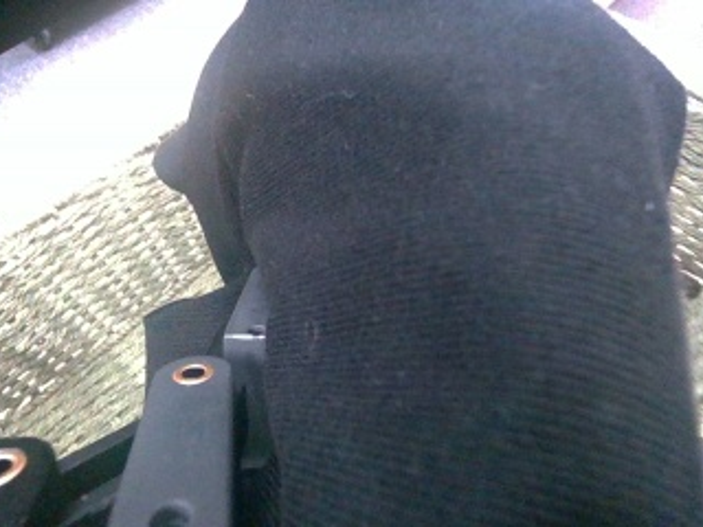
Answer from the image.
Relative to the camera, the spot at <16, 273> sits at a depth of 21.6 cm.
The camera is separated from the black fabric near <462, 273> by 5.8 cm.
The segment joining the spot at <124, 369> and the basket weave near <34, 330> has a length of 6.0 cm.
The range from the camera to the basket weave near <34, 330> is 24.5 cm.
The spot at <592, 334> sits 5.3 cm from the camera.
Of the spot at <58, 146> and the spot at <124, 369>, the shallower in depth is the spot at <124, 369>.
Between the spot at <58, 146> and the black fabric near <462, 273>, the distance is 135.1 cm.
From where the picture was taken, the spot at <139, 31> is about 135.7 cm away.
